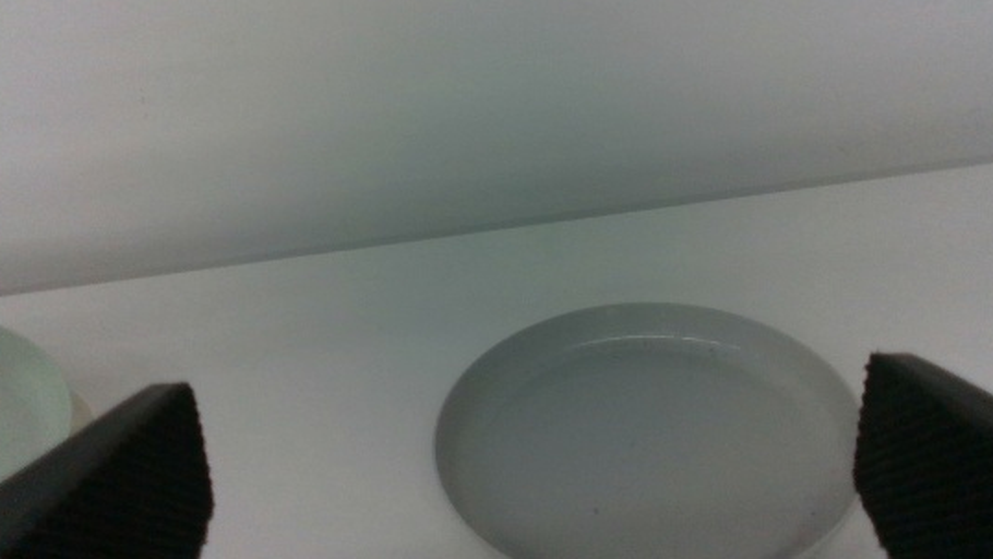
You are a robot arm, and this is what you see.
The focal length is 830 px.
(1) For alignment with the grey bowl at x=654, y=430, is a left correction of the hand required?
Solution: No.
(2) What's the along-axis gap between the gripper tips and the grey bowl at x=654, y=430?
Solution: Around 245 millimeters to go.
